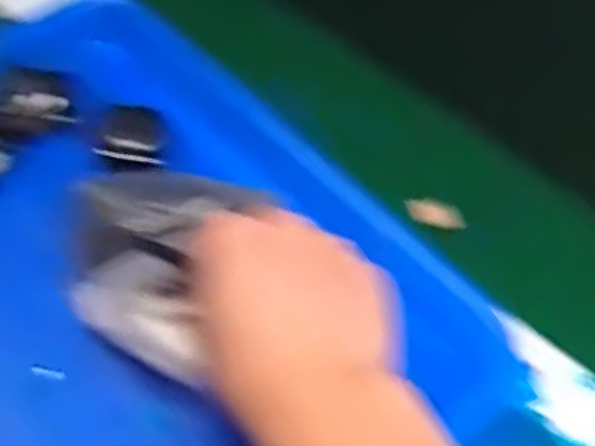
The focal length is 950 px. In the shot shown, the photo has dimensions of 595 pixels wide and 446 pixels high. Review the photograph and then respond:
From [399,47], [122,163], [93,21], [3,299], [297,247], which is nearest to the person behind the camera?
[297,247]

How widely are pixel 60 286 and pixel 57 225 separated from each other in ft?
0.111

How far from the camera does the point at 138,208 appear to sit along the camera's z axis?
465mm

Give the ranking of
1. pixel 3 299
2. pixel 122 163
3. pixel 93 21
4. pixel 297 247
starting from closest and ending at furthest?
pixel 297 247, pixel 3 299, pixel 122 163, pixel 93 21

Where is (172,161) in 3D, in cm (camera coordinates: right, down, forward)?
(-6.6, -3.3, 50.4)

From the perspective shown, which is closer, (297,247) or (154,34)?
(297,247)

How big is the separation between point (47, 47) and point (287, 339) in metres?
0.271

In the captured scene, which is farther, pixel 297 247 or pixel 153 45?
pixel 153 45

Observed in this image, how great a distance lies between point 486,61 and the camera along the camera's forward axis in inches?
43.59

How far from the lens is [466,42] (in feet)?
3.528

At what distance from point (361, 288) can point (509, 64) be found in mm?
795

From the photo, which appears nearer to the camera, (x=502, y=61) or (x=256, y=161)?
(x=256, y=161)

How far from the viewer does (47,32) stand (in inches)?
21.93

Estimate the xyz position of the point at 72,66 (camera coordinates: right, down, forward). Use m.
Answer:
(-0.132, -0.092, 0.556)

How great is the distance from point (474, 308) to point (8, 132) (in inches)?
10.48

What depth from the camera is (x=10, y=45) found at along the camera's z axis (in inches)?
21.66

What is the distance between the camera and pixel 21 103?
1.730ft

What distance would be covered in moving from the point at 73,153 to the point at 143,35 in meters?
0.100

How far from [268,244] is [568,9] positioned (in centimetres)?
78.1

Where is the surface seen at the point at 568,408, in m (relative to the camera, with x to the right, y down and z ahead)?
(0.129, 0.089, 0.450)

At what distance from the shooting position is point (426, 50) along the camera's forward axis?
1.070 metres

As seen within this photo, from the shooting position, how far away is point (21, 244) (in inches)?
18.36

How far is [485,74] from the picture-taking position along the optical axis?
1.127 metres
